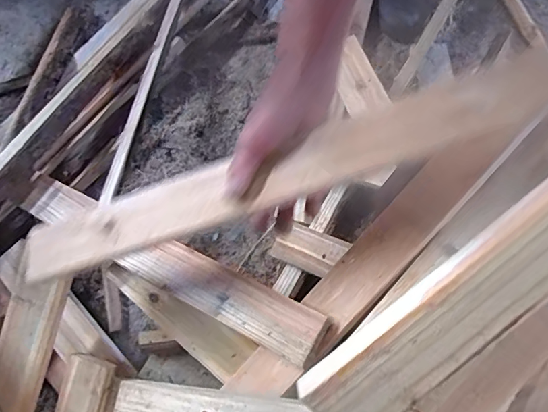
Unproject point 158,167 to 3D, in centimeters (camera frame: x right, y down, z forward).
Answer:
(-16.7, -5.5, 65.6)

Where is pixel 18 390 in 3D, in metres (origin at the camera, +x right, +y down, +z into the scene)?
(-0.269, 0.195, 0.484)

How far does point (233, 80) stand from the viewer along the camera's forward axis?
2.258ft

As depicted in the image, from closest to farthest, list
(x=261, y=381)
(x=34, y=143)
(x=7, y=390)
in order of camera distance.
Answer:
(x=261, y=381) → (x=7, y=390) → (x=34, y=143)

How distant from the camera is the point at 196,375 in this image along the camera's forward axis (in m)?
0.507

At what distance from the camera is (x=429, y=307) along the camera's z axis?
0.777ft

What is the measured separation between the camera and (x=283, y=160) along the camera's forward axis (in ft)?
1.243

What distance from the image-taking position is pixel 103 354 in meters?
0.546

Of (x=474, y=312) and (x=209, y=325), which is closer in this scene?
(x=474, y=312)

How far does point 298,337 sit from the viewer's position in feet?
1.346

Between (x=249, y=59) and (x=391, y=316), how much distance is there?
1.780ft

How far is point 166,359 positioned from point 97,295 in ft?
0.508

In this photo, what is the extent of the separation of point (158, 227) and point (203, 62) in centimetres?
38.1

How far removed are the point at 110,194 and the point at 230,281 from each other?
182 mm

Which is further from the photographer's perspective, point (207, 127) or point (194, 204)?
point (207, 127)

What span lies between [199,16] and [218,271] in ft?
1.464

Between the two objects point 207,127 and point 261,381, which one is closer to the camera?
point 261,381

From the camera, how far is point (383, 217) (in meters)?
0.441

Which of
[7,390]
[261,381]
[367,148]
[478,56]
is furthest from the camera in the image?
[478,56]

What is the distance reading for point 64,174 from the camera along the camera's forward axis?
0.634 meters

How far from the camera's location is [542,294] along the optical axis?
240 mm

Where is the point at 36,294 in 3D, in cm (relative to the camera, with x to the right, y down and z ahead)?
(-25.1, 9.4, 48.5)

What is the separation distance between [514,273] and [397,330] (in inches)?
2.77
